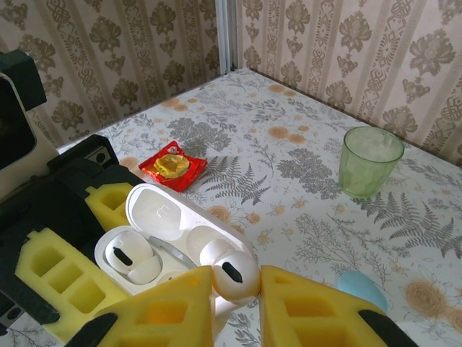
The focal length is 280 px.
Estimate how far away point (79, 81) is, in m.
0.62
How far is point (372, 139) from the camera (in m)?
0.43
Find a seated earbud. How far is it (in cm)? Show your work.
Position in the image: (128, 253)
Endpoints: (114, 238), (154, 278)
Span in the image = sqrt((154 - 114)**2 + (278 - 238)**2) = 57 px
True span ~ 2.1 cm
Distance = focal length * true span / span in the image = 280 * 2.1 / 57 = 10.3 cm
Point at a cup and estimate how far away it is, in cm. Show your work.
Position in the image: (372, 151)
Endpoints: (365, 197), (376, 128)
Span in the image = sqrt((376 - 365)**2 + (197 - 128)**2) = 70 px
True span ~ 10.9 cm
Distance = focal length * true span / span in the image = 280 * 10.9 / 70 = 43.6 cm
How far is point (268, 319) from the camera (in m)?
0.07
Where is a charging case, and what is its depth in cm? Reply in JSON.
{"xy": [159, 212], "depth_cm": 11.5}
